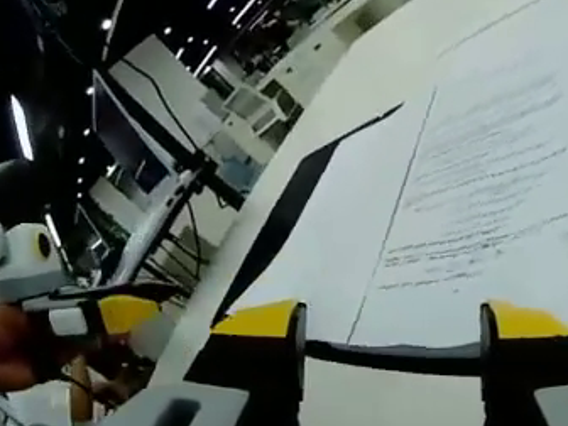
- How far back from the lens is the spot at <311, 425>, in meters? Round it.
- Roughly 0.21 m from the viewpoint.
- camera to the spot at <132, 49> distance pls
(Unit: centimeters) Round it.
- The camera is 439 cm from the spot at <132, 49>.
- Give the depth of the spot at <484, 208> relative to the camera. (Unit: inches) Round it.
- Approximately 8 in.
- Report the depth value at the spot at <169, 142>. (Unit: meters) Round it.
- Roughly 0.75 m from the viewpoint.
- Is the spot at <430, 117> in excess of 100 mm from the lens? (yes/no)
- yes
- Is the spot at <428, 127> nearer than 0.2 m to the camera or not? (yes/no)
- no
